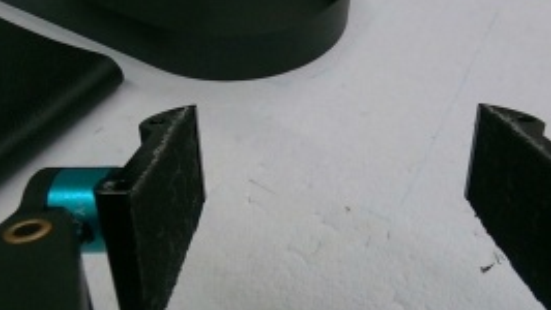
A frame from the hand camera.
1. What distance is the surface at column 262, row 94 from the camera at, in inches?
9.8 in
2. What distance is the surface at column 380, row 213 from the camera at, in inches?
7.6 in
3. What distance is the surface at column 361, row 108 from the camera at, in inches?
9.5 in
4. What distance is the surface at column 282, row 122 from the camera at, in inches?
9.2 in
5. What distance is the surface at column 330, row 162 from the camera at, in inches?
8.5 in
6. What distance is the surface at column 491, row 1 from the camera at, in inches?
12.5 in
